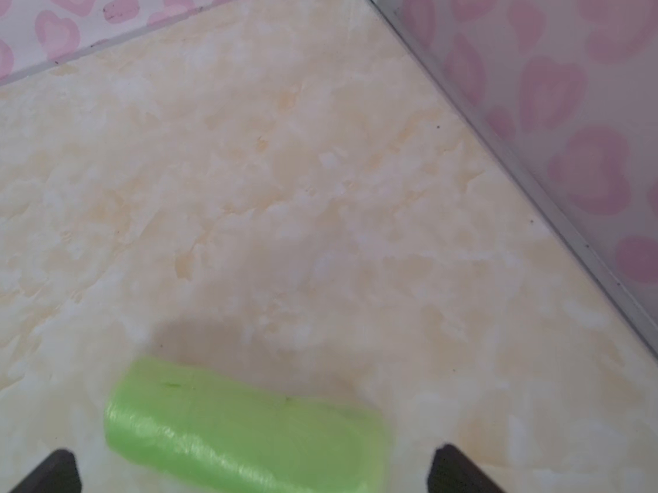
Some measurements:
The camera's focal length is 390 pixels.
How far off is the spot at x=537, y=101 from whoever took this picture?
It's roughly 367 millimetres from the lens.
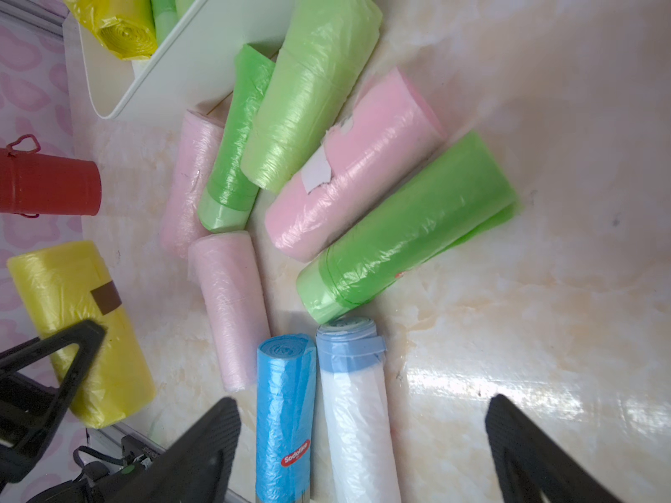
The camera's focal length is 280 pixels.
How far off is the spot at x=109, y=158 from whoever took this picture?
It's roughly 500 millimetres from the lens.
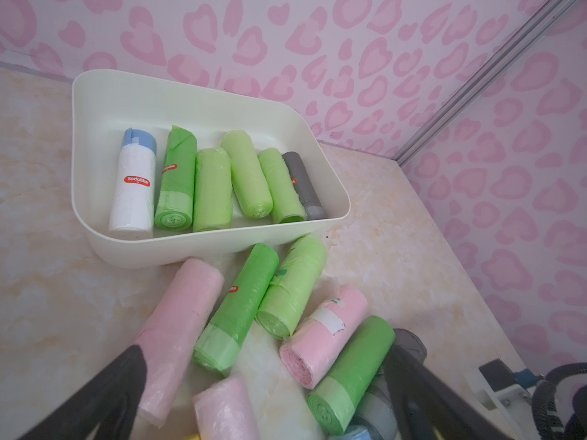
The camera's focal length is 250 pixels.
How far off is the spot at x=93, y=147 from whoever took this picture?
It's roughly 311 millimetres from the lens.
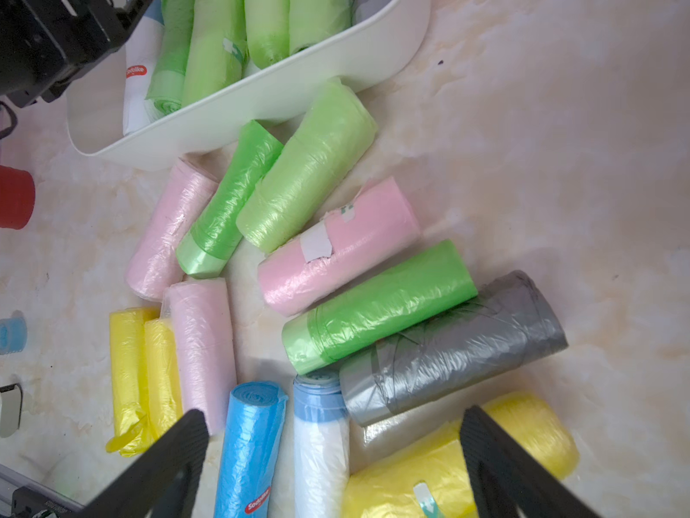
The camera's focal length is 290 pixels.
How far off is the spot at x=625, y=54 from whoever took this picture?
It's roughly 206 millimetres from the lens.
